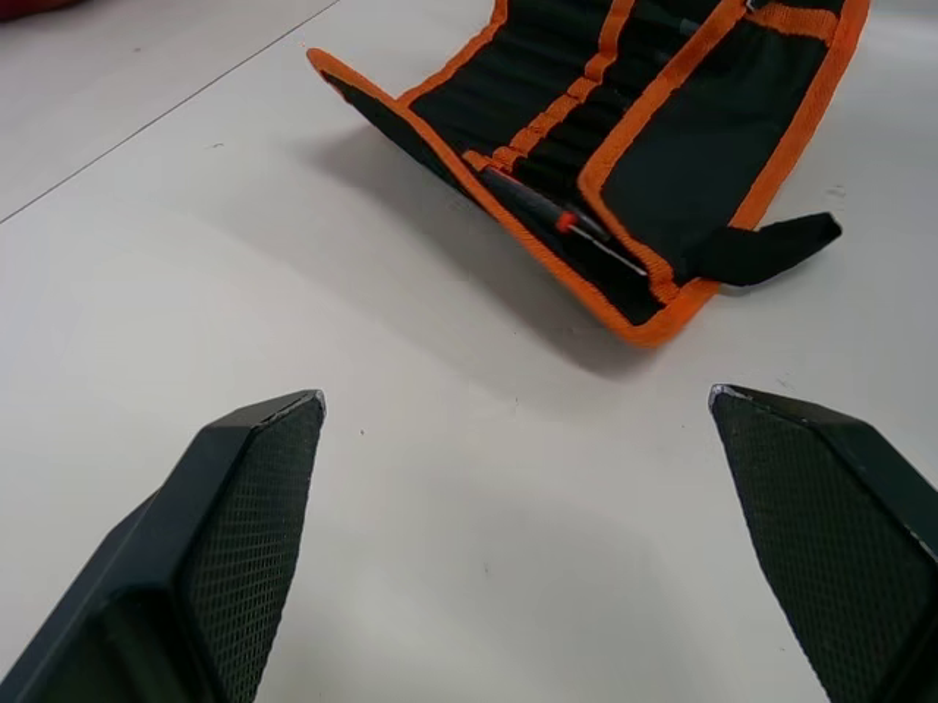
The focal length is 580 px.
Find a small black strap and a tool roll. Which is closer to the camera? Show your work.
Small black strap: at (735, 257), depth ≈ 20.3 cm
Tool roll: at (630, 132), depth ≈ 23.7 cm
Compare the depths: 20.3 < 23.7
Answer: small black strap
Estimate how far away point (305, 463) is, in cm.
9.6
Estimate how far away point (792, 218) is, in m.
0.231
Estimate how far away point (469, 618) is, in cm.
14.1
